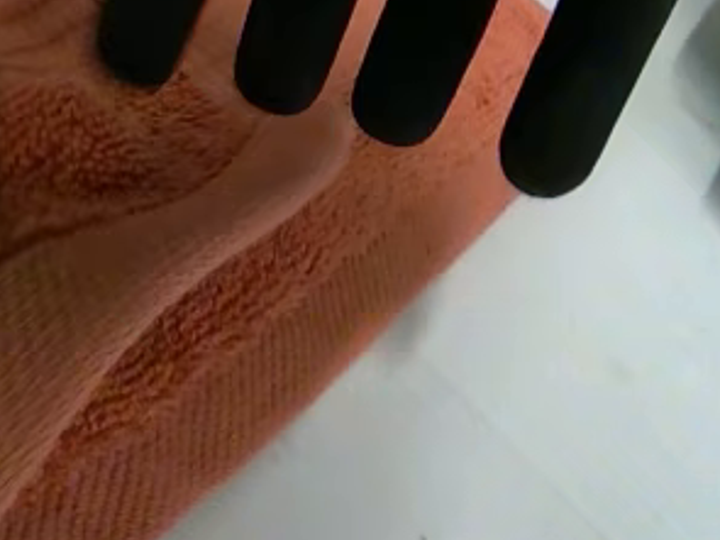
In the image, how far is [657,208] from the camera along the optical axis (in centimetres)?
25.7

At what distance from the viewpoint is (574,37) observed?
0.409 ft

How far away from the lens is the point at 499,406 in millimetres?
188

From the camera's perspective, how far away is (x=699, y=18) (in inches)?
13.20

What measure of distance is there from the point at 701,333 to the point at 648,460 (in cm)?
4.7

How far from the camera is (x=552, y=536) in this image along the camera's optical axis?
18.0 cm

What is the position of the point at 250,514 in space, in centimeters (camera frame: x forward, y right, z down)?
(14.6, -1.7, 3.7)

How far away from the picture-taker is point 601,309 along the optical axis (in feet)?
0.73

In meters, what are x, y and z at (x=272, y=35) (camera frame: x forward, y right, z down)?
(0.138, -0.013, -0.034)

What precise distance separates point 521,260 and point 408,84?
0.09 metres

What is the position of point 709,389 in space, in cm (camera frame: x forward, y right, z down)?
(22.9, 7.7, 2.6)

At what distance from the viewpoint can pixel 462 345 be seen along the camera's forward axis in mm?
191

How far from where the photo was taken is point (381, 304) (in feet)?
0.55

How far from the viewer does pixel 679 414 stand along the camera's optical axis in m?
0.22

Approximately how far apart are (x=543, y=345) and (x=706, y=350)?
0.05 metres
